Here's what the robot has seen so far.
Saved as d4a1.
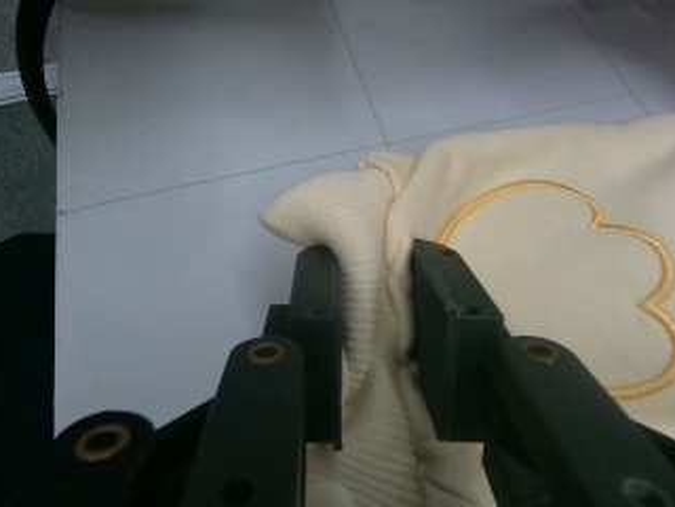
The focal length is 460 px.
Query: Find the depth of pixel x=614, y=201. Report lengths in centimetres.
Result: 10.7 cm
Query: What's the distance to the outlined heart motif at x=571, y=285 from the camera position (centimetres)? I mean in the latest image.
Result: 9.7 cm
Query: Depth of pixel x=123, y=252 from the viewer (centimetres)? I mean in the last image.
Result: 13.6 cm
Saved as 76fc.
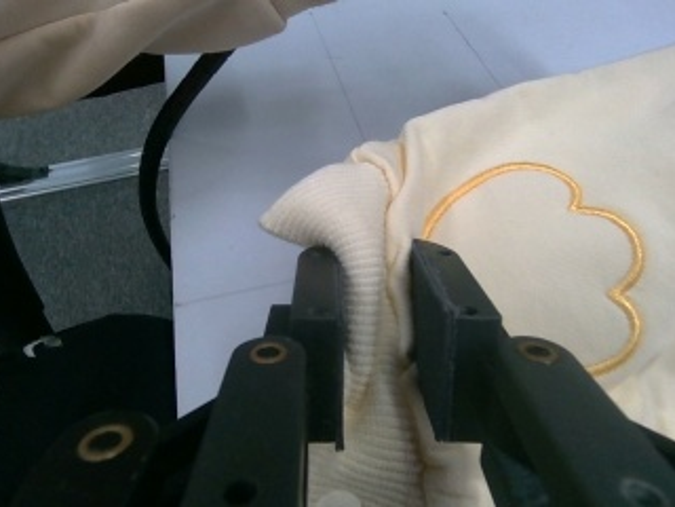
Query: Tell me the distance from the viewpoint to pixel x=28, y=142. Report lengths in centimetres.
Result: 119.1 cm
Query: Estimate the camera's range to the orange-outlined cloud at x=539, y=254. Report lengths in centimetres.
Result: 16.6 cm
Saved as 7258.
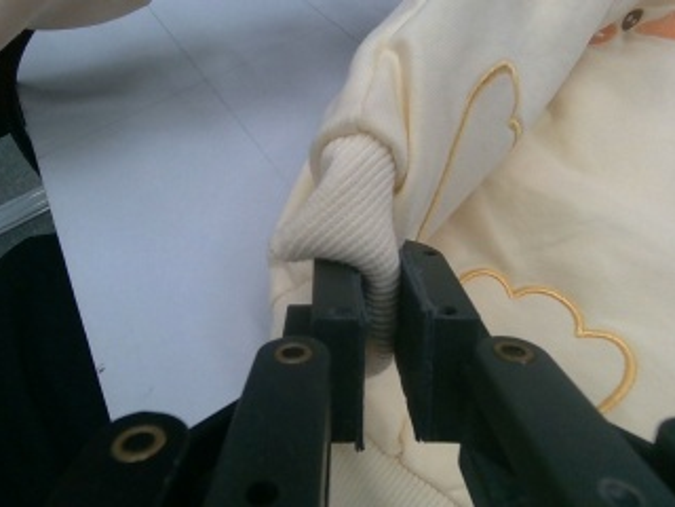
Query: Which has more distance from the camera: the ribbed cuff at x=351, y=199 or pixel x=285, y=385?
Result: the ribbed cuff at x=351, y=199
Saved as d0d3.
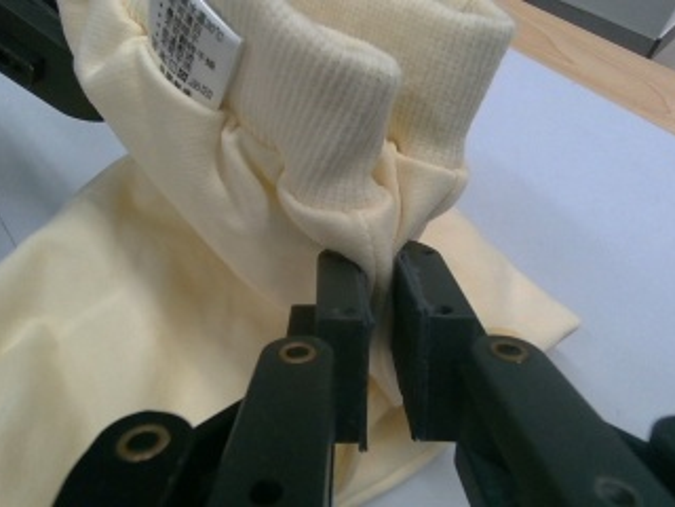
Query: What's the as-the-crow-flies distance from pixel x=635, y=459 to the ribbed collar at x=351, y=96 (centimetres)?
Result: 6.3 cm
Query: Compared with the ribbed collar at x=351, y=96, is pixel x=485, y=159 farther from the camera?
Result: yep
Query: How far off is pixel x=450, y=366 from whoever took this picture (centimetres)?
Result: 7.5 cm
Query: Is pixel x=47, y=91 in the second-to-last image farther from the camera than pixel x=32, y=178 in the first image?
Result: nope
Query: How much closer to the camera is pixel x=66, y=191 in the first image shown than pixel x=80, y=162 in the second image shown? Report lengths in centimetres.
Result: 99.0 cm
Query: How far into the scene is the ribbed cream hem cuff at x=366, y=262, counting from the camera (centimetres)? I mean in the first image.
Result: 9.1 cm
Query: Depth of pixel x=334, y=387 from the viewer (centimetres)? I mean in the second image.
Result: 7.8 cm
